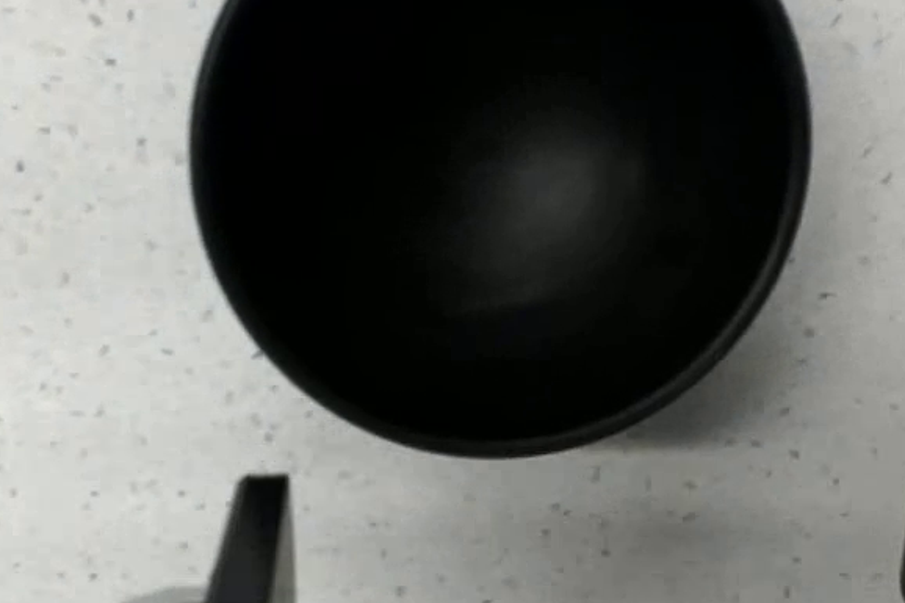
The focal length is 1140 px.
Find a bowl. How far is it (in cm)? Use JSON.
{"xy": [497, 152], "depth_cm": 28.1}
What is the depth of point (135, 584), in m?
0.317
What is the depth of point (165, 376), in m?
0.299
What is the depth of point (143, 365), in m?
0.298
